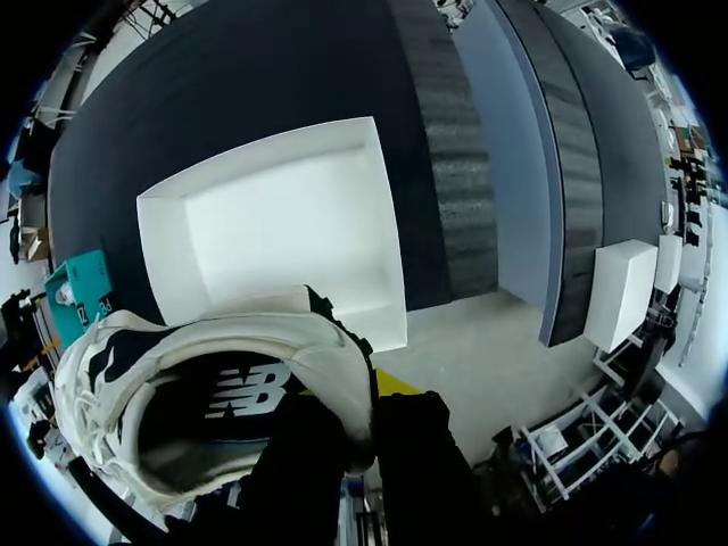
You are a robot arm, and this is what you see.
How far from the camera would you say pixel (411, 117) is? about 36 centimeters
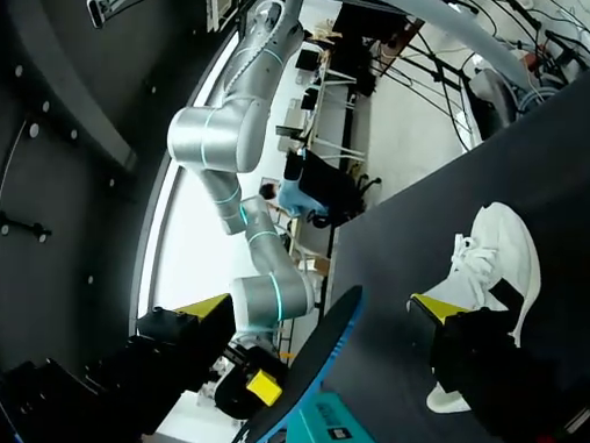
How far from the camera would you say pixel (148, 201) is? about 280 centimeters
